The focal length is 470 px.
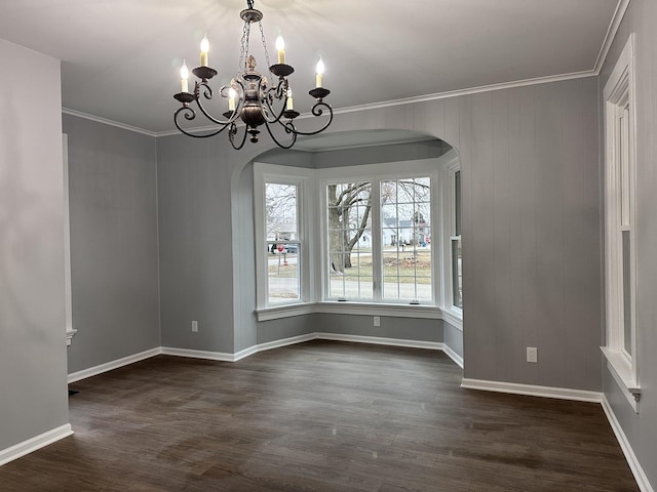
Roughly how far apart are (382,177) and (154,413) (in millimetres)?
3574

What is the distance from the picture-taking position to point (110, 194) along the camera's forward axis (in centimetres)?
482

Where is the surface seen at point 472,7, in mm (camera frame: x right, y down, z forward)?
(778, -1288, 2535)

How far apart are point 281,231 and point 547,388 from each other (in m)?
3.33

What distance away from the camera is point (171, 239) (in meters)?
5.31

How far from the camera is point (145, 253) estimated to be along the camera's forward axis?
5.23 m

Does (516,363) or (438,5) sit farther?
(516,363)

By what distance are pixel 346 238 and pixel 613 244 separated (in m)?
3.25

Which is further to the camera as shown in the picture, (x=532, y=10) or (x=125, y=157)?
(x=125, y=157)

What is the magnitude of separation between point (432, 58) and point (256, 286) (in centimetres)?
317

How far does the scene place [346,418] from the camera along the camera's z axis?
339 cm

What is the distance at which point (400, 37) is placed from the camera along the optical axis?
2.90 metres

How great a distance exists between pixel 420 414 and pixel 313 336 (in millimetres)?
2723

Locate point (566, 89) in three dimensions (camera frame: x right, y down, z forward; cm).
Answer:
(184, -121, 364)

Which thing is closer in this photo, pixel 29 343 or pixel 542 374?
pixel 29 343

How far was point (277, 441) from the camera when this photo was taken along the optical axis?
9.95ft

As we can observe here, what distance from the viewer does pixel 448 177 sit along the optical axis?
518cm

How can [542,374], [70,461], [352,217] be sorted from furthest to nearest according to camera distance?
[352,217], [542,374], [70,461]

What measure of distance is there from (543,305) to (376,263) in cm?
235

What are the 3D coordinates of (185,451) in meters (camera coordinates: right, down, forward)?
(-0.89, 1.27, 2.90)

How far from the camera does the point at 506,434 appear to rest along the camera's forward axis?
3.08 m

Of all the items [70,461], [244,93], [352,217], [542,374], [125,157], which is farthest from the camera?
[352,217]

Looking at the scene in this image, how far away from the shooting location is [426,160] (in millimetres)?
5414
